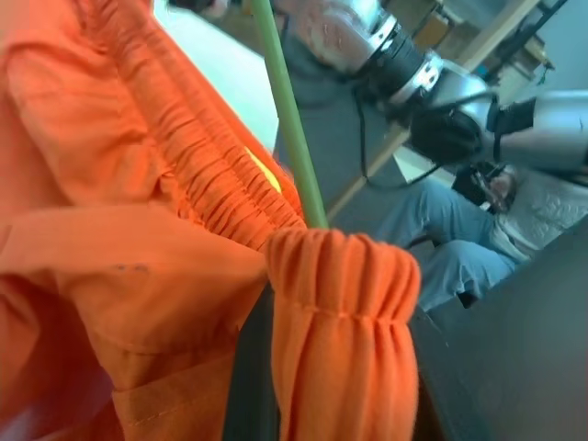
<question>As seen in the photo, which lies farther from the camera: the gathered waistband at [231, 197] or the surface at [550, 401]?</question>
<answer>the surface at [550, 401]</answer>
<question>What's the depth of the surface at [199, 291] in this frame in centimetres?</question>
<answer>8.7 centimeters</answer>
<question>What distance is the surface at [501, 363] from the camera at in centimetres?</question>
<answer>23.7 centimeters</answer>
<question>How far away from the viewer does the surface at [281, 304] sit in centimetres?</question>
<answer>6.3 centimeters</answer>
<question>Guess how far the surface at [136, 382] is from the lens. Measure in centimetres.</question>
<answer>8.4 centimeters</answer>
<question>What is the distance between the gathered waistband at [231, 197] and the surface at [281, 304], measured point to point in centimetres?</question>
<answer>6.4 centimeters</answer>
<question>Is the surface at [493, 336] in excess of 50 centimeters from the lens? Yes or no?</question>
<answer>no</answer>
<question>Judging from the image, how far is the surface at [501, 363] from the surface at [493, 336] in centimetres?</question>
<answer>1.9 centimeters</answer>
